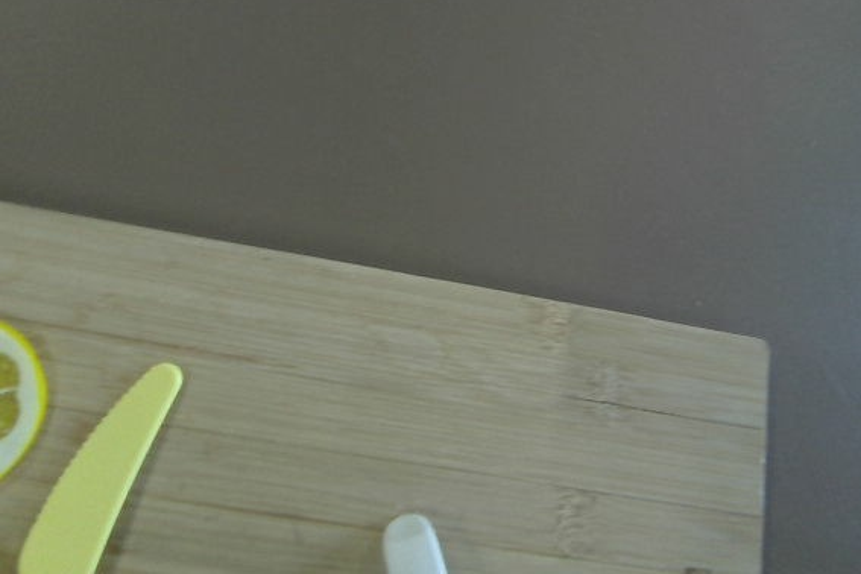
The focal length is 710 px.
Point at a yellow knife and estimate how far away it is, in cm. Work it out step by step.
Location: (72, 527)
Edge pixels: (73, 458), (131, 485)
Size in the image = sqrt((131 - 73)**2 + (485 - 458)**2) = 64 px
Actual size ~ 2.0 cm
Depth = focal length * actual size / size in the image = 710 * 2.0 / 64 = 22.2 cm
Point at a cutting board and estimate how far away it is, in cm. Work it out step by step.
Location: (568, 438)
Edge pixels: (50, 388), (765, 408)
Size in the image = sqrt((765 - 50)**2 + (408 - 388)**2) = 715 px
Actual size ~ 25.2 cm
Depth = focal length * actual size / size in the image = 710 * 25.2 / 715 = 25.0 cm
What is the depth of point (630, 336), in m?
0.267
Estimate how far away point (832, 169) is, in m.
0.314
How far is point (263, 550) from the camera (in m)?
0.228
